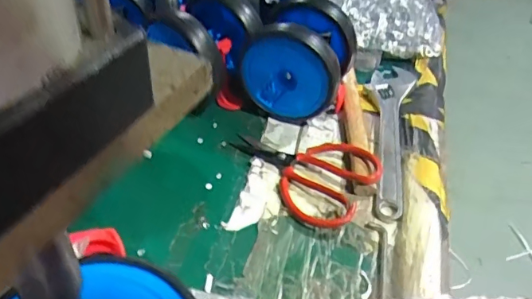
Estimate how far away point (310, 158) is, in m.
0.57
